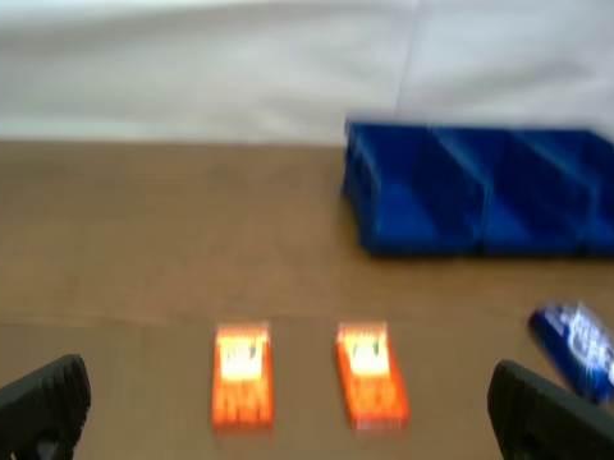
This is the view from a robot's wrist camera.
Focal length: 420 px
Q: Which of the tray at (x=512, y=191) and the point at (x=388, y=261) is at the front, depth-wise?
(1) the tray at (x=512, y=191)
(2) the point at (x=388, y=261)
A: (2) the point at (x=388, y=261)
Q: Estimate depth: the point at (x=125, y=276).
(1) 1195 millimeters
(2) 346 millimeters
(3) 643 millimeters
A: (2) 346 millimeters
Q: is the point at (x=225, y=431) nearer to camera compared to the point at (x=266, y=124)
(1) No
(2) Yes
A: (2) Yes
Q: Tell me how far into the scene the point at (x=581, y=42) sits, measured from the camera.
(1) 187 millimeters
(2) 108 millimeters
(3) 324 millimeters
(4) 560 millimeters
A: (4) 560 millimeters
